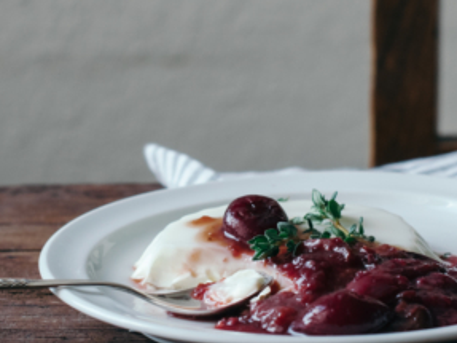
[request] How much length does the thyme sprig have?
[reply] 4.9 cm
[request] The length of the whole cherry located at (x=252, y=217) is what?
[reply] 2.7 cm
[request] Please estimate how far the silver spoon located at (x=153, y=297) lies from the thyme sprig located at (x=309, y=228).
[reply] 7.6 cm
[request] Looking at this photo, what's the depth of the whole cherry located at (x=252, y=217)?
[reply] 55.4 cm
